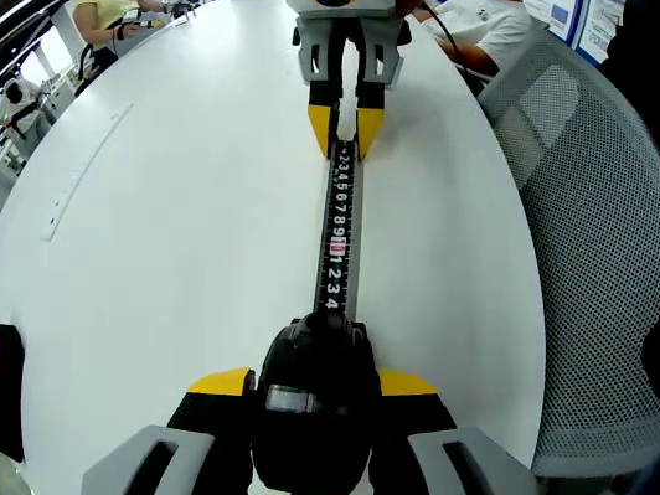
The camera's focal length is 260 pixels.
greater camera distance (the surface at <504, 314>, the tape measure seen at <316, 426>) = surface at <504, 314>
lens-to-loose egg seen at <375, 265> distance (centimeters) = No loose egg visible.
the surface at <205, 108> vs the surface at <423, 235> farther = surface at <205, 108>
viewer distance to the surface at <147, 385> (centimeters) = 15.0
